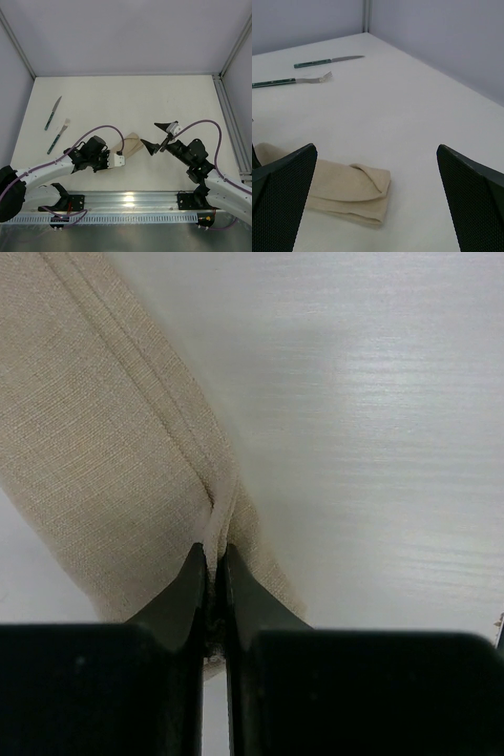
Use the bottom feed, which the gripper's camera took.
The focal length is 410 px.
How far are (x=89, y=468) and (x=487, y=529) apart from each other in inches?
5.93

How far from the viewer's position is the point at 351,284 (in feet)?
0.46

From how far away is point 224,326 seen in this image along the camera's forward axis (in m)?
0.15

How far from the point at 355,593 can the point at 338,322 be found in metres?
0.10

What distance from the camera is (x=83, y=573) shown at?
6.25 inches

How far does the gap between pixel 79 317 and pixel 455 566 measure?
16.7 cm

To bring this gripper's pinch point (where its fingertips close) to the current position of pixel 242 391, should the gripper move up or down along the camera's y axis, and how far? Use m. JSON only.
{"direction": "up", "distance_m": 0.061}

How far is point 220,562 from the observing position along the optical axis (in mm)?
136

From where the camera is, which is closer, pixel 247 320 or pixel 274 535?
pixel 247 320

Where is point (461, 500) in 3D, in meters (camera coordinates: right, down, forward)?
(0.077, -0.001, 0.157)

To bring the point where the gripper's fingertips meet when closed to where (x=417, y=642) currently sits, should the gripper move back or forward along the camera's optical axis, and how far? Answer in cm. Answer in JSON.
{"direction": "back", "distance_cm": 11.3}

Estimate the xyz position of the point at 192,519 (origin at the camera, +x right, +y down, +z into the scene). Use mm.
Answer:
(-23, 6, 156)

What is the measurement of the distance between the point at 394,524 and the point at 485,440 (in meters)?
0.04

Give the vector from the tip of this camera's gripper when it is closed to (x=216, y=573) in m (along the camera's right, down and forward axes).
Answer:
(0.002, 0.003, -0.018)

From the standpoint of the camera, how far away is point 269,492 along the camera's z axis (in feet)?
0.54

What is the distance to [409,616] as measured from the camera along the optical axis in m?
0.17

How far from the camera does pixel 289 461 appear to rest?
0.16 m

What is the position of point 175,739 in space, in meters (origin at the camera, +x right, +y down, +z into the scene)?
(-0.012, 0.035, 0.061)

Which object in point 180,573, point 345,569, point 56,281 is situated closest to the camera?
point 180,573

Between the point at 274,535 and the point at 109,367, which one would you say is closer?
the point at 109,367

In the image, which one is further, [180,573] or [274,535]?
[274,535]

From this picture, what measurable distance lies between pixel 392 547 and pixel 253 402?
0.08 meters

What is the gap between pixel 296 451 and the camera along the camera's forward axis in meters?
0.16

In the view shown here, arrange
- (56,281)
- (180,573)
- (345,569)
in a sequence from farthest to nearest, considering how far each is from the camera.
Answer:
(345,569), (56,281), (180,573)

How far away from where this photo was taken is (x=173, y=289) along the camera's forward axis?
147 millimetres

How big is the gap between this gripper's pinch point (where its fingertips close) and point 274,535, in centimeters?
3.0

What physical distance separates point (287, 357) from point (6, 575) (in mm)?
159
